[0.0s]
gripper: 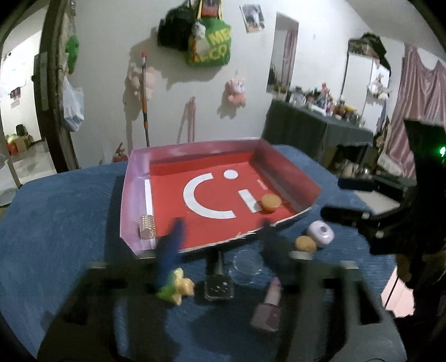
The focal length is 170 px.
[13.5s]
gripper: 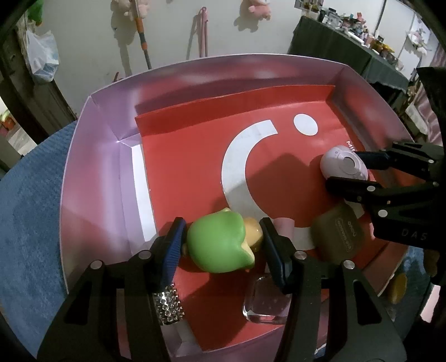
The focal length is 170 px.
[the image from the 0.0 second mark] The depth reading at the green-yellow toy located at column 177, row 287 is 157 mm.
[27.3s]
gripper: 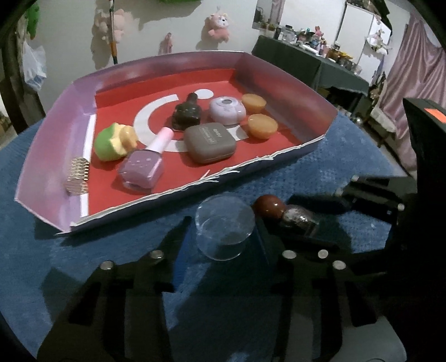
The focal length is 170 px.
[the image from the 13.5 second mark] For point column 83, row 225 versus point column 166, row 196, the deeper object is point column 166, row 196.
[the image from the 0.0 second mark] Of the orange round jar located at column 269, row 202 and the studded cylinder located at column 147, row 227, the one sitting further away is the orange round jar.
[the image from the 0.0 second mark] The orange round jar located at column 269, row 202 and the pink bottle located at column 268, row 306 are 187 mm apart.
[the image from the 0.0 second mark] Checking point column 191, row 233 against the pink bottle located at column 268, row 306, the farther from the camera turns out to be point column 191, row 233.
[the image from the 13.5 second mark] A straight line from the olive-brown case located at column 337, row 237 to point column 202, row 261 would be 102 mm long.
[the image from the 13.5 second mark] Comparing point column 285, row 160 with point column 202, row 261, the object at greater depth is point column 285, row 160.
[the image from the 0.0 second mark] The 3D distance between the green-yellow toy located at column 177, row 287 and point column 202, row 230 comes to 114 mm.
